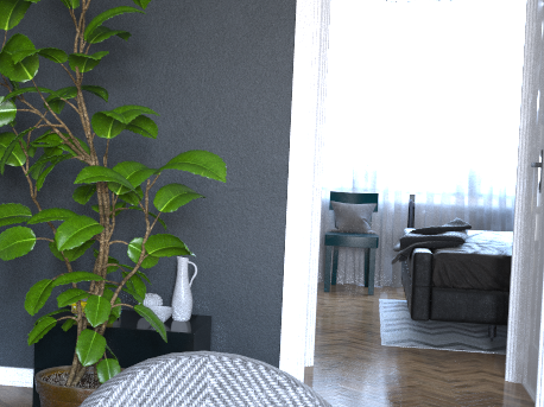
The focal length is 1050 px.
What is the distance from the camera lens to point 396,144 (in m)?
9.01

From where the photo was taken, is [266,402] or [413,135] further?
[413,135]

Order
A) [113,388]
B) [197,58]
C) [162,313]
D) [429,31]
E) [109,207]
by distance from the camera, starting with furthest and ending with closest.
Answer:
[429,31]
[197,58]
[162,313]
[109,207]
[113,388]

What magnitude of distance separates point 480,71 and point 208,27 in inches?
190

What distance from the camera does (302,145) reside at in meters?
4.53

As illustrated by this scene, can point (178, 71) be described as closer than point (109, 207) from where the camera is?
No

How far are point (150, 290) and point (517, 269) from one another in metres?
1.92

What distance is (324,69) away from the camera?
17.9 feet

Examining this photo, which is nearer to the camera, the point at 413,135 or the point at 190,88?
the point at 190,88

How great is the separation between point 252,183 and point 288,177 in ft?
0.51

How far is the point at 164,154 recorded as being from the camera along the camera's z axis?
4623 mm

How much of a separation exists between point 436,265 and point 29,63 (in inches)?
139

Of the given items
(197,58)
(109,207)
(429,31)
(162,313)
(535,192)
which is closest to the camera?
(109,207)

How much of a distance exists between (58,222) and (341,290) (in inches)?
172

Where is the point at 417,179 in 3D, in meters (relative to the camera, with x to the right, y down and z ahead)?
(1.22, -0.20, 9.05)

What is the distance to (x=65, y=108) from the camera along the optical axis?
15.3 feet

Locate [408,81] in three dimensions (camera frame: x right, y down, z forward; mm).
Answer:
(1135, -1029, 8987)

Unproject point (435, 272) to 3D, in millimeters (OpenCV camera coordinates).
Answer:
(964, 410, 6375)

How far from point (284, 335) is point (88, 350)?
1362 millimetres

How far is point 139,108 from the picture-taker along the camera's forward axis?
3.61 meters

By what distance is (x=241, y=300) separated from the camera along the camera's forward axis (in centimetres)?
462

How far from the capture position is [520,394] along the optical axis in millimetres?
5159

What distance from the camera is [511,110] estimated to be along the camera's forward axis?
29.2 ft
